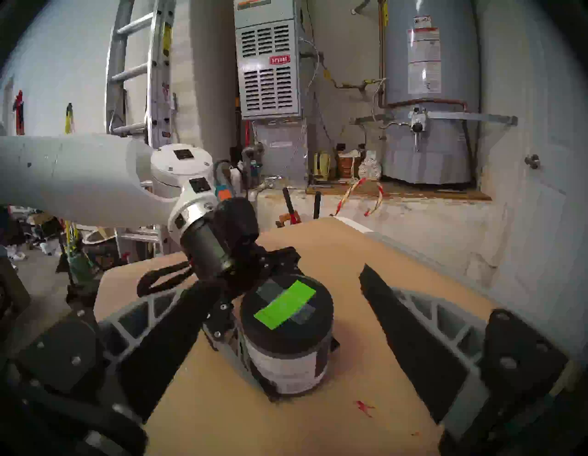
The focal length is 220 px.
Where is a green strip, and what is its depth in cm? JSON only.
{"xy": [290, 301], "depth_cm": 16.9}
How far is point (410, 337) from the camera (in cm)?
7.3
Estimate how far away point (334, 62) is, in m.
1.63
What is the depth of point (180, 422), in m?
0.15
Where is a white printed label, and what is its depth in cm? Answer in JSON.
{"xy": [423, 73], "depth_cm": 111.6}
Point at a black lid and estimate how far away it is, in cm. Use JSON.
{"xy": [297, 334], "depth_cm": 14.5}
